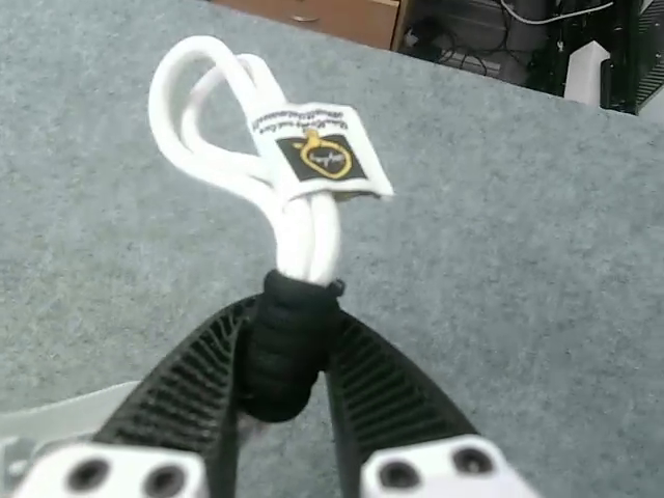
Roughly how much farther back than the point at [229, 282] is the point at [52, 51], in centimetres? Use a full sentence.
Taking the point at [229, 282] as the reference, the point at [52, 51] is farther away by 5.8 cm.
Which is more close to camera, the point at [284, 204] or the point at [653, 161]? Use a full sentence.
When the point at [284, 204] and the point at [653, 161] are compared by distance to the camera, the closer is the point at [284, 204].
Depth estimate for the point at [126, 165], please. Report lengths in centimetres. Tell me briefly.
The camera depth at the point at [126, 165] is 37.5 cm.
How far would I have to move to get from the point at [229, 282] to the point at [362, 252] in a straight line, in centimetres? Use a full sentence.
The real-world distance between the point at [229, 282] and the point at [362, 252] is approximately 10.1 cm.
